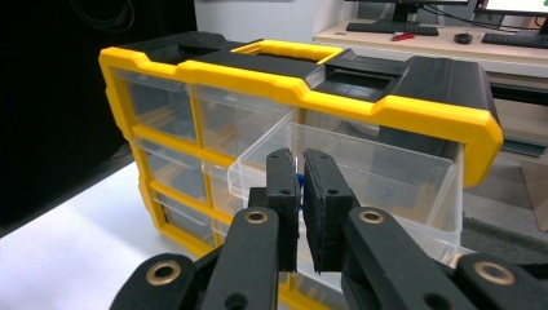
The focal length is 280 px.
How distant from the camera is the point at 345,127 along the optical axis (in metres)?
0.22

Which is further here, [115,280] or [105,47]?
[105,47]

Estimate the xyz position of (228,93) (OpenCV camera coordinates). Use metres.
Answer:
(-0.041, -0.055, 0.254)

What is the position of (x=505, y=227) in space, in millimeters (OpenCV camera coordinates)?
(1072, 337, 1282)

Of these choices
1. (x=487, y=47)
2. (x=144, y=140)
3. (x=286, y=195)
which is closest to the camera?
(x=286, y=195)

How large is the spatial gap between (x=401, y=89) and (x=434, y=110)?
3.5 cm

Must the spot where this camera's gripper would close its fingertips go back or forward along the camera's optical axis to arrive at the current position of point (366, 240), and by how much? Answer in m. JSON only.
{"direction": "back", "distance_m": 0.050}

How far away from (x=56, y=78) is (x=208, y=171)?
123.4 centimetres

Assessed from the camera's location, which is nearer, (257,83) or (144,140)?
(257,83)

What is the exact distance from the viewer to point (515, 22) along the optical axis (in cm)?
136.1

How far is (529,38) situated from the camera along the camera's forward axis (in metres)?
1.17

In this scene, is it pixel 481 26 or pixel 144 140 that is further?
pixel 481 26

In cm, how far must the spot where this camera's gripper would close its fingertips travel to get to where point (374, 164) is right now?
10.6

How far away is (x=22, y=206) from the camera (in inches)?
47.19

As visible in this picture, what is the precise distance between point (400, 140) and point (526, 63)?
1.20 metres

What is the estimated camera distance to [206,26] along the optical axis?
1602 millimetres

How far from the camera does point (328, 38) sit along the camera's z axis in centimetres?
130.9

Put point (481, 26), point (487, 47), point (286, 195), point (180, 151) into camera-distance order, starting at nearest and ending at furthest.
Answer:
point (286, 195), point (180, 151), point (487, 47), point (481, 26)

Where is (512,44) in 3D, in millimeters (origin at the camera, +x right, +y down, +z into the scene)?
(983, -454, 1146)

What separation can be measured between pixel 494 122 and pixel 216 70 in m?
0.21

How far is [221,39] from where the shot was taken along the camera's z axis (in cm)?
37.5

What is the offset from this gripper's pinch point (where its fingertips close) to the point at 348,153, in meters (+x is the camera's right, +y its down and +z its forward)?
(0.045, -0.008, 0.090)

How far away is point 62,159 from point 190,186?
123.4 cm

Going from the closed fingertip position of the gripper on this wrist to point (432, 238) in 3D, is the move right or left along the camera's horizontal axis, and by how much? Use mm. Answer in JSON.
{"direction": "right", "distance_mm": 45}

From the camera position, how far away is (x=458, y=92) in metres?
0.20

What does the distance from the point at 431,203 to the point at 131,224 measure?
1.645 feet

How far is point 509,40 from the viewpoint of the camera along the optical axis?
3.792 feet
